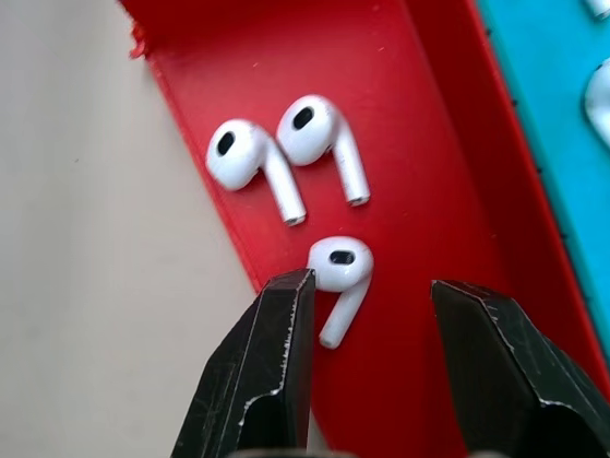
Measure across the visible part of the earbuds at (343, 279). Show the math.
True size ≈ 2.4 cm
Edge pixels: (336, 236), (350, 323)
Apparent size = √((350 − 336)² + (323 − 236)²) = 88 px
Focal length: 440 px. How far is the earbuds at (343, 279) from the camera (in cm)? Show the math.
Distance from the camera = focal length × true size ÷ apparent size = 440 × 2.4 ÷ 88 = 12.0 cm
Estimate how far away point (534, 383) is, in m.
0.06
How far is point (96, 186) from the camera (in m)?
0.11
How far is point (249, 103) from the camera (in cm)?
12.1
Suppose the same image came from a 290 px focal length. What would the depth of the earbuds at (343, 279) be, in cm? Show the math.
Distance from the camera = focal length × true size ÷ apparent size = 290 × 2.4 ÷ 88 = 7.9 cm
